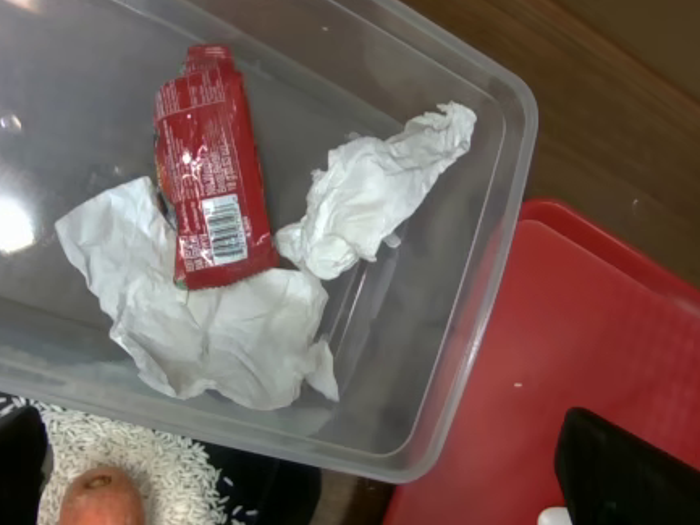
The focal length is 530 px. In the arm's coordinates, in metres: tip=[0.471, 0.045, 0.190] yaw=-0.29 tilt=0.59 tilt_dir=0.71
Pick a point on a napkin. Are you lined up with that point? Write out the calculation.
Napkin: at (225, 328)
Going straight down, the gripper lands at: (185, 331)
Offset right in the image ≈ 0.020 m
Offset up in the image ≈ -0.001 m
Image right, in the arm's axes = (cos(yaw), sin(yaw)) = (cos(-0.29), sin(-0.29)) = (0.958, -0.286)
Image up, in the arm's axes = (-sin(yaw), cos(yaw)) = (0.286, 0.958)
Move = offset right · image right + offset up · image up = 0.020 · (0.958, -0.286) + (-0.001) · (0.286, 0.958) = (0.019, -0.007) m
Goal = tip + move = (0.471, 0.045) + (0.019, -0.007) = (0.490, 0.038) m
Length of the move = √(0.019² + (-0.007)²) = 0.02025 m
Lined up (within 0.02 m)? 0.02025 ≥ 0.02, so no
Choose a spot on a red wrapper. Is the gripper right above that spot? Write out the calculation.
Red wrapper: at (210, 167)
Going straight down, the gripper lands at: (185, 331)
Offset right in the image ≈ 0.009 m
Offset up in the image ≈ 0.077 m
Image right, in the arm's axes = (cos(yaw), sin(yaw)) = (cos(-0.29), sin(-0.29)) = (0.958, -0.286)
Image up, in the arm's axes = (-sin(yaw), cos(yaw)) = (0.286, 0.958)
Move = offset right · image right + offset up · image up = 0.009 · (0.958, -0.286) + 0.077 · (0.286, 0.958) = (0.031, 0.071) m
Goal = tip + move = (0.471, 0.045) + (0.031, 0.071) = (0.502, 0.116) m
Length of the move = √(0.031² + 0.071²) = 0.077 m
Lined up (within 0.02 m)? 0.077 ≥ 0.02, so no
